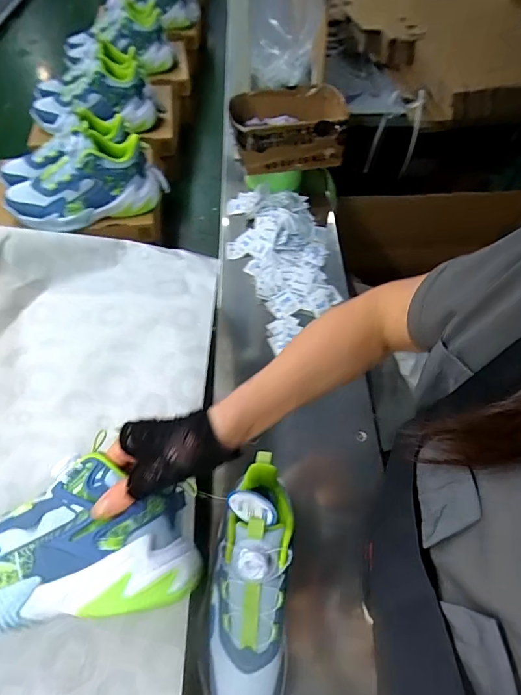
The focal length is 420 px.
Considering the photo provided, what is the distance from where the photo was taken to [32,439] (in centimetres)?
46.5

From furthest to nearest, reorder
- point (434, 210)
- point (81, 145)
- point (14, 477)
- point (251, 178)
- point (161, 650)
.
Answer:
point (434, 210) > point (251, 178) > point (81, 145) > point (14, 477) > point (161, 650)

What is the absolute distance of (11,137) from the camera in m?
1.097

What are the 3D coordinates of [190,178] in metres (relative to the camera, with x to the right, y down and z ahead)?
(-0.173, -0.413, 1.021)

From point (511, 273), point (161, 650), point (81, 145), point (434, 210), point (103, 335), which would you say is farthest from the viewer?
point (434, 210)

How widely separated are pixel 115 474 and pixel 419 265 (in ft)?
4.326

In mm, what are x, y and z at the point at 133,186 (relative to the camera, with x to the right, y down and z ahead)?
(-215, -273, 704)

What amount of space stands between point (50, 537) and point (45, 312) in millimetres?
291

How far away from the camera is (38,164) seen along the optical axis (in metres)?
0.735

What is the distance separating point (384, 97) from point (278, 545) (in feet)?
4.377

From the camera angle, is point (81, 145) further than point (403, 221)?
No

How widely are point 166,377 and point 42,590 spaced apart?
237mm

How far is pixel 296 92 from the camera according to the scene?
3.165 feet

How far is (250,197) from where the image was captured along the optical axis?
90.7 cm

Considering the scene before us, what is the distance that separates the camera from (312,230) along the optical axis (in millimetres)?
848

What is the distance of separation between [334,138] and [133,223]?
0.457 m

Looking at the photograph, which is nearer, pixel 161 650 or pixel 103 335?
pixel 161 650

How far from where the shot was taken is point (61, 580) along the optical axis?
0.307m

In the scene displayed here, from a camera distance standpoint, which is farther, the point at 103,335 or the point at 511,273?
the point at 103,335

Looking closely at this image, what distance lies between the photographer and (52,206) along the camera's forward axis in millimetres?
692

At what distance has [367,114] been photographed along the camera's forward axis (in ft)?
3.956

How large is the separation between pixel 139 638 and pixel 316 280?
0.575 metres

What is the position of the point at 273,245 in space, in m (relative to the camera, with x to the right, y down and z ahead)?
(0.026, -0.197, 0.800)
